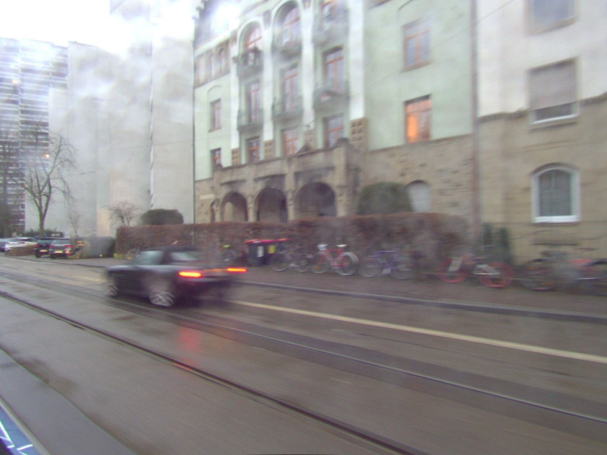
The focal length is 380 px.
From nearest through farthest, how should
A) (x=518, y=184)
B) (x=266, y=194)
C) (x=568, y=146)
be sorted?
(x=568, y=146) → (x=518, y=184) → (x=266, y=194)

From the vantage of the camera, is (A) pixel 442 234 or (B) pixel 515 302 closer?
(B) pixel 515 302

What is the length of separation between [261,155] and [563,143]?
49.7 feet

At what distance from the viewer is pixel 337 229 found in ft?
42.5

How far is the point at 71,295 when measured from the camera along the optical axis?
369 inches

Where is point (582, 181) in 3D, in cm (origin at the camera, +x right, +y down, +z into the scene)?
(970, -156, 1339)

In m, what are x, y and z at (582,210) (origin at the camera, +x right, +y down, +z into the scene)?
(9.74, -0.59, 13.45)

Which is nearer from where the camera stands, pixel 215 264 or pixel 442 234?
pixel 215 264

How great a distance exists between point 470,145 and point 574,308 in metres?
8.85

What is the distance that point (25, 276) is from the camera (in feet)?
46.7

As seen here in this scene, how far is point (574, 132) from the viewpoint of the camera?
1352 centimetres

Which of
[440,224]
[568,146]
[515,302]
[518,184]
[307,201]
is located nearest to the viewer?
[515,302]

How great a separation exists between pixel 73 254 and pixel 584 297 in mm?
28218

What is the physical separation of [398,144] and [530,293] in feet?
34.2

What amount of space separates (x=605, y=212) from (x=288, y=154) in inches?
620

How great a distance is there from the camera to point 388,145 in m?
18.0

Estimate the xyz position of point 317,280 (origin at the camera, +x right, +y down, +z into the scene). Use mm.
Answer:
(439, 1571, 11673)

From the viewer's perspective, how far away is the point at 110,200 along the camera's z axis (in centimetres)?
3765

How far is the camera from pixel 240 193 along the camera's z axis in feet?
71.4

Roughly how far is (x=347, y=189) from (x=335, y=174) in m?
0.90

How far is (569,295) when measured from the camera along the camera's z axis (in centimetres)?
829

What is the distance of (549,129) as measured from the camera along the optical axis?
45.9 ft

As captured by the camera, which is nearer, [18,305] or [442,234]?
[18,305]
